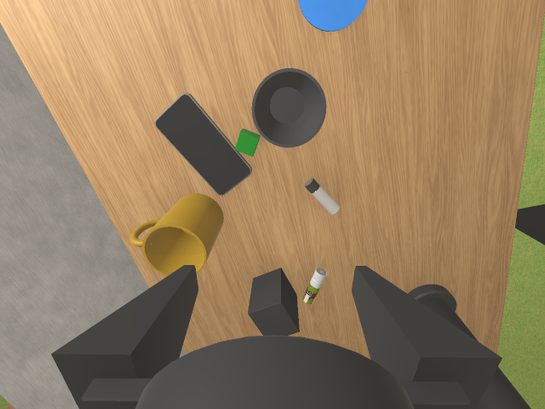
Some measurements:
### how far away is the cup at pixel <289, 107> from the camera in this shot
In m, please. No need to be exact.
~0.35 metres

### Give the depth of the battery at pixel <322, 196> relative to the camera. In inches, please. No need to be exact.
~15 inches

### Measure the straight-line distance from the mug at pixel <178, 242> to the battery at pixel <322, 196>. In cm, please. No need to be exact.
~24 centimetres

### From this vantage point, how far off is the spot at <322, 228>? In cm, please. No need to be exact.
~43 centimetres

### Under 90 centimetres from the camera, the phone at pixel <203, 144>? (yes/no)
yes

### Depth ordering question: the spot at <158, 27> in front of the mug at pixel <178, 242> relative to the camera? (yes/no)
yes

